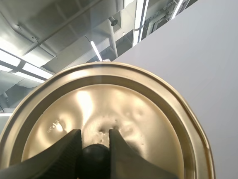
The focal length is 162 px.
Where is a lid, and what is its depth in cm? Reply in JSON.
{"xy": [143, 121], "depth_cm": 13.5}
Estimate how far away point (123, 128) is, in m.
0.135
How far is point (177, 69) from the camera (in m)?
0.439
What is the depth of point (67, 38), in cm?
217.5
